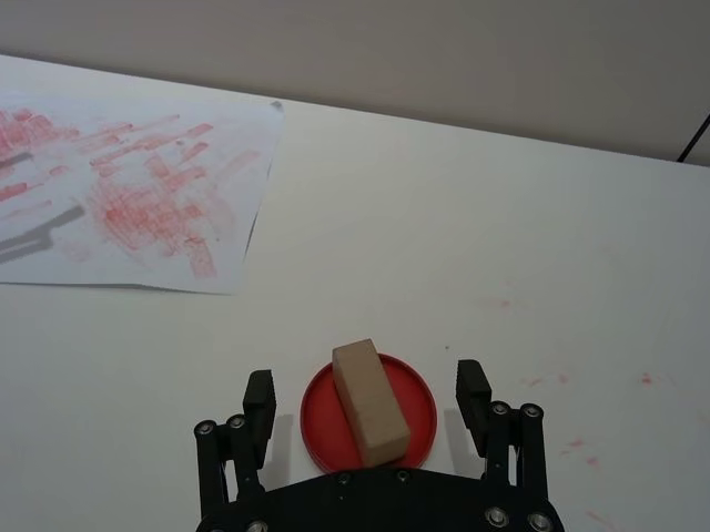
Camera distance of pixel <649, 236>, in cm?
About 29.0 cm.

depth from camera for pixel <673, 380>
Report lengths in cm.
Around 22.8 cm.

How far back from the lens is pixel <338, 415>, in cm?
I'd say 20.2 cm.

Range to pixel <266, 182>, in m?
It's about 0.317 m away.

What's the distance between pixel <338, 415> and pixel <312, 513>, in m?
Roughly 0.100 m.

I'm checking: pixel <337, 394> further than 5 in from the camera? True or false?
true

